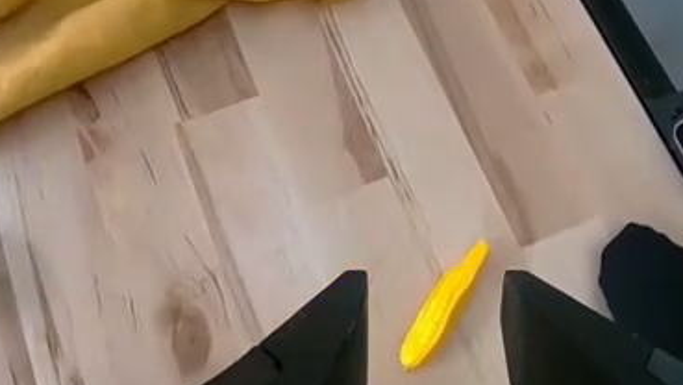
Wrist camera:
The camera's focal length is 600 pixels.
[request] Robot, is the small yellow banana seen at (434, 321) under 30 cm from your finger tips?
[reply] Yes
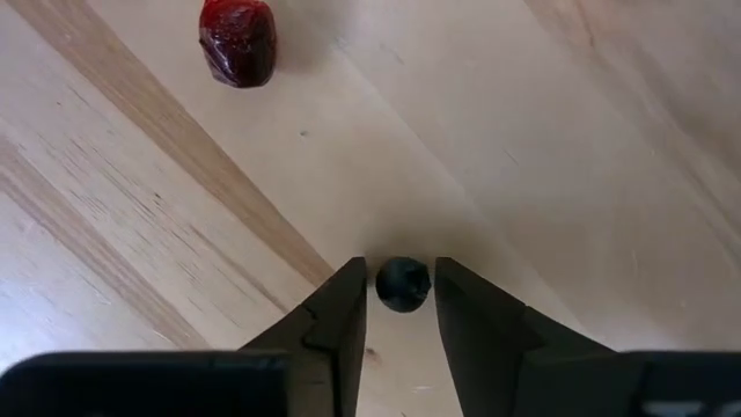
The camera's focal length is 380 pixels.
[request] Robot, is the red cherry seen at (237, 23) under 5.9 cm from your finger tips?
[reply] No
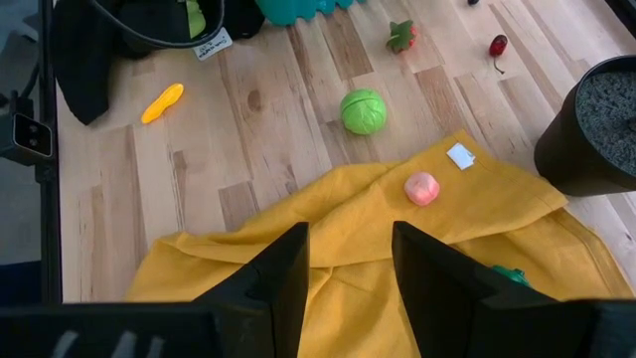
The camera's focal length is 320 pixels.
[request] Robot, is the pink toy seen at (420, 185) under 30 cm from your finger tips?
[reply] Yes
